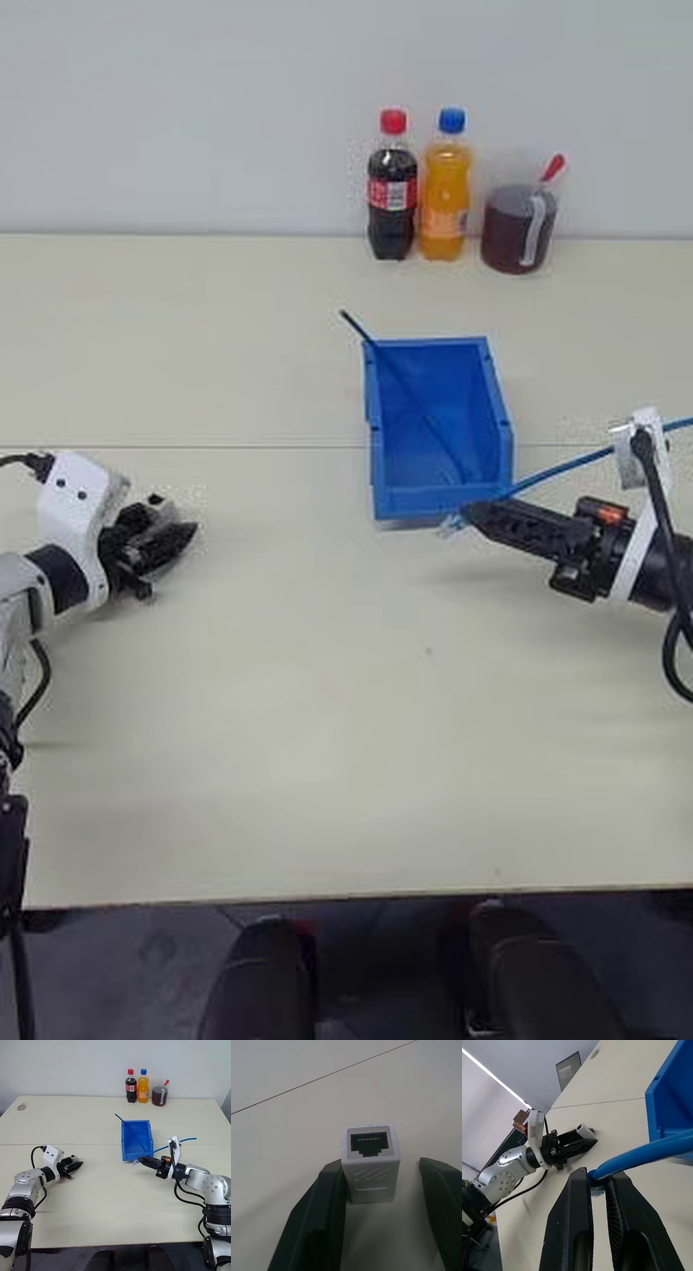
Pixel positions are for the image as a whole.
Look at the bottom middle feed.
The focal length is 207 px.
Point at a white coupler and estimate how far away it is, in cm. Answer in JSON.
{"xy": [370, 1162], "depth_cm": 7.4}
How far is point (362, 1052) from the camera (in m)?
0.171
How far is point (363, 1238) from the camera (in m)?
0.083
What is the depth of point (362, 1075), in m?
0.152
